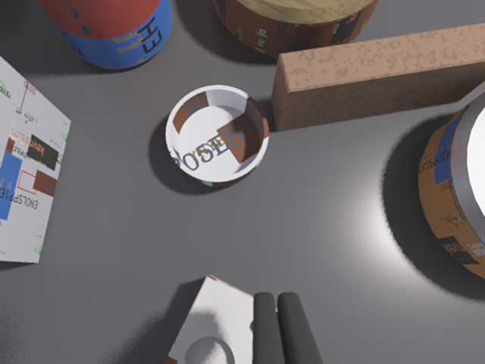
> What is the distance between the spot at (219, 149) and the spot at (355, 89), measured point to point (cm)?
about 6.4 cm
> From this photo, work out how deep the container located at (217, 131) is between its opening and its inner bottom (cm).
about 1.3 cm
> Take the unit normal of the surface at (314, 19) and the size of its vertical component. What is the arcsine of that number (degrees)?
about 44 deg
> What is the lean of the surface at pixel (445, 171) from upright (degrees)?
about 0 deg
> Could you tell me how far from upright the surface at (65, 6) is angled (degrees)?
about 0 deg
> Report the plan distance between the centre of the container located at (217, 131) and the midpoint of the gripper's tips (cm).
about 7.2 cm
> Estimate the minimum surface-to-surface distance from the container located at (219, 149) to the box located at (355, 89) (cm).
about 0.6 cm
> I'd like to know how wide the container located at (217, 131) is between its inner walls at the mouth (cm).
about 4.0 cm
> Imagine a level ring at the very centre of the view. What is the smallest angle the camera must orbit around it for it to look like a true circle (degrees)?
about 14 deg
